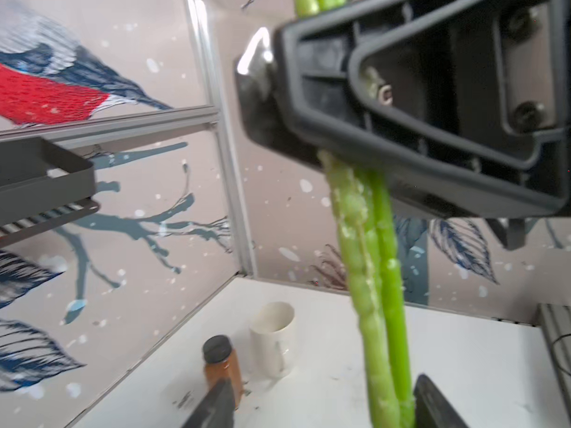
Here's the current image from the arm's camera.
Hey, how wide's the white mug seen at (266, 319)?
7.1cm
